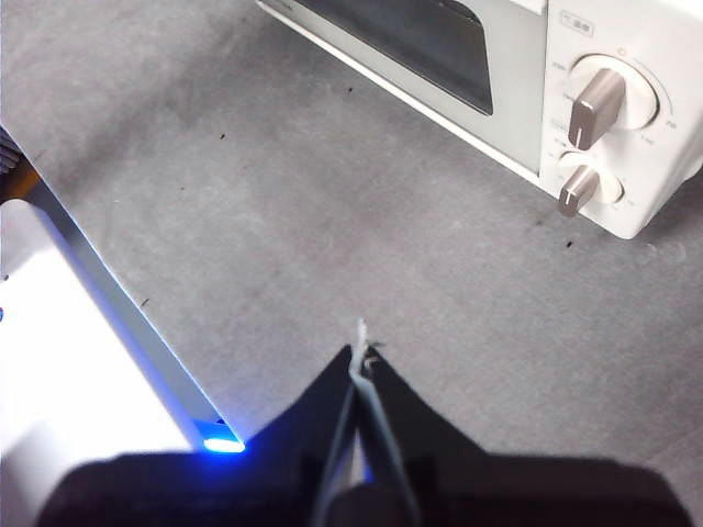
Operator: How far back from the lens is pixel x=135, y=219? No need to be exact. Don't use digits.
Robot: Four hundred forty-nine millimetres.
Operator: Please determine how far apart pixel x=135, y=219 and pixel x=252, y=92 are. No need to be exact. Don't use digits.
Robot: One hundred fifty-six millimetres.
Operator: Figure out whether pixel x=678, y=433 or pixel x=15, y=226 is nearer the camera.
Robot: Pixel x=678, y=433.
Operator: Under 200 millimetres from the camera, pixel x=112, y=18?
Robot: No.
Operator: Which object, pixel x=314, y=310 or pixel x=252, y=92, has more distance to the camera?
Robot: Pixel x=252, y=92.
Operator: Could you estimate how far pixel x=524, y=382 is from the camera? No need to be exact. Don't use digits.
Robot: Three hundred seventeen millimetres.
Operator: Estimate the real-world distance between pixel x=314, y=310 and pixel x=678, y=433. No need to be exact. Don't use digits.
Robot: Two hundred forty-two millimetres.
